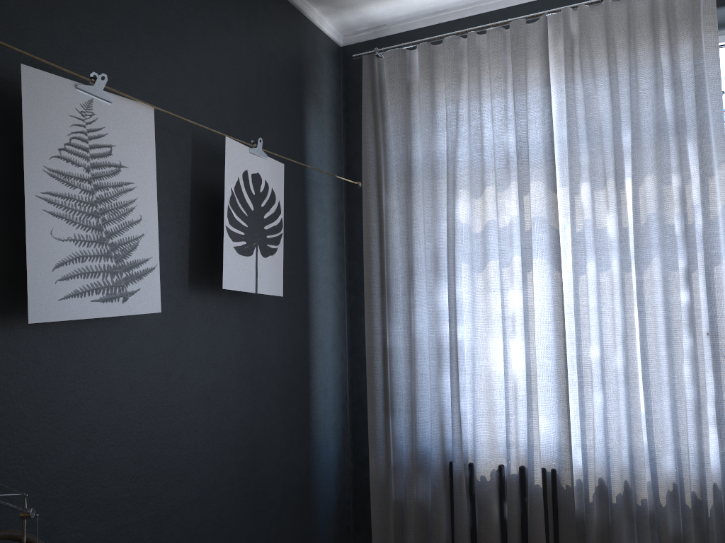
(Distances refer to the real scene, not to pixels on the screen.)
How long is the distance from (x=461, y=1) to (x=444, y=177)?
0.91 meters

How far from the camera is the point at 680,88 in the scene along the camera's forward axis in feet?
8.38

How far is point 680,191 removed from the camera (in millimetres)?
2549

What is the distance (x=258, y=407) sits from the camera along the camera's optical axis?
8.52 ft

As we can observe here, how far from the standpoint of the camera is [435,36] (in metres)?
3.06

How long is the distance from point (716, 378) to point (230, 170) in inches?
79.8

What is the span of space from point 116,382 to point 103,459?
8.9 inches

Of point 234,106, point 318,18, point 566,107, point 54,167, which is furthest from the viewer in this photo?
point 318,18

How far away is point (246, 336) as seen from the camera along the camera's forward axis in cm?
255

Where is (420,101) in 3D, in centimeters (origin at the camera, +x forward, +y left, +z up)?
(308, -29, 88)

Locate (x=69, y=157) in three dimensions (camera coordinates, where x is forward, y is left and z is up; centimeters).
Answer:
(170, 80, 34)

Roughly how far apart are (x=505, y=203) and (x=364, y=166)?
29.1 inches

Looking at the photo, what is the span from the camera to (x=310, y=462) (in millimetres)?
2955

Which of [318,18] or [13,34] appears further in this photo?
[318,18]

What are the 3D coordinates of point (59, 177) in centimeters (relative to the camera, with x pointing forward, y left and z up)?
(167, 81, 28)

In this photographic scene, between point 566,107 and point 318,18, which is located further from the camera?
point 318,18

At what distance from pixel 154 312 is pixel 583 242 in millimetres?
1771

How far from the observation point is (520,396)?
2838mm

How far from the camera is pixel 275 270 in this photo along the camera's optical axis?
257 cm

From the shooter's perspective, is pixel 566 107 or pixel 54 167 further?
pixel 566 107

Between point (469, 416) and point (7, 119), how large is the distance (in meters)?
2.18

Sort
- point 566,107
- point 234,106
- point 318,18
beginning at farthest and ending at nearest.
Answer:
point 318,18, point 566,107, point 234,106

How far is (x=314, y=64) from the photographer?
321 centimetres
